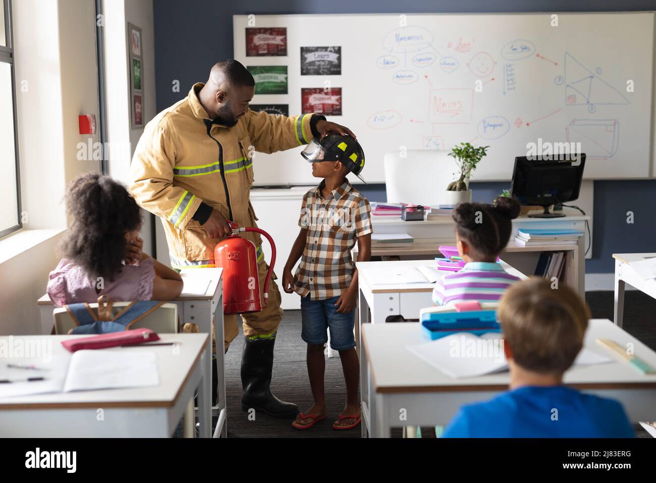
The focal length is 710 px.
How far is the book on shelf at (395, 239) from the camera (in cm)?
377.3
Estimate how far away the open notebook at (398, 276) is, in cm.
269.9
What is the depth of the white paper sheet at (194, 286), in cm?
252.9
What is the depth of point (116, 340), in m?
1.830
